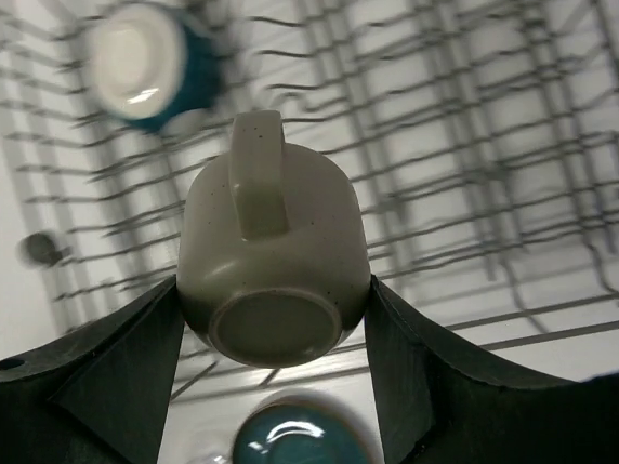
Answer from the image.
width across the mug at [274, 270]: 5.9 cm
far object the teal plate vs the mug at [274, 270]: The teal plate
